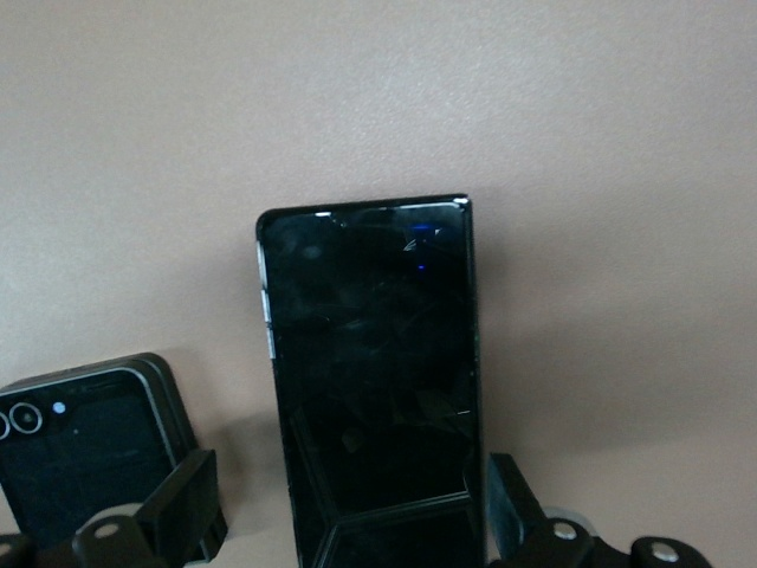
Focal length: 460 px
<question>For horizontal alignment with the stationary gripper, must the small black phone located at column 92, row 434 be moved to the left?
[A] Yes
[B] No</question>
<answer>B</answer>
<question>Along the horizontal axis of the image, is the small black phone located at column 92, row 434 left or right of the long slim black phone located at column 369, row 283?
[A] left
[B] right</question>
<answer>A</answer>
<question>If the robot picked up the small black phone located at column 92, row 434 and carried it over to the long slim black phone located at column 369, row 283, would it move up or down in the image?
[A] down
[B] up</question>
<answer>B</answer>
